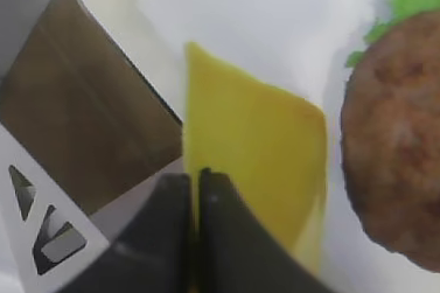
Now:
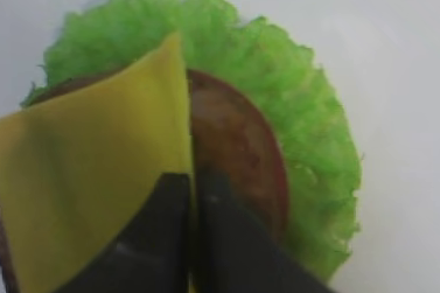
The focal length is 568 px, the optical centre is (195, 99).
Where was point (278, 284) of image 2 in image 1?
on the gripper
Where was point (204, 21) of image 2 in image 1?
out of view
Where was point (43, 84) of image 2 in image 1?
[384, 20]
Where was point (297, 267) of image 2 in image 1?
on the gripper
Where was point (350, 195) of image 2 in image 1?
out of view
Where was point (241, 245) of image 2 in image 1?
on the gripper
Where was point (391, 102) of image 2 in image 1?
out of view
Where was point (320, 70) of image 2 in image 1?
out of view
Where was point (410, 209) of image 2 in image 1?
out of view
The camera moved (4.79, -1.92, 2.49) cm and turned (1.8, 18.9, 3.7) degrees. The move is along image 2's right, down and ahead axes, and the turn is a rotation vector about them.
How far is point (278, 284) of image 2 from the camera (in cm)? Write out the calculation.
In image 1: it moves with the camera, so can't triangulate
Depth by eye ≈ 7.4 cm
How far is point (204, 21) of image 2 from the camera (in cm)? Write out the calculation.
In image 1: out of view, so can't triangulate
Depth by eye ≈ 18.4 cm
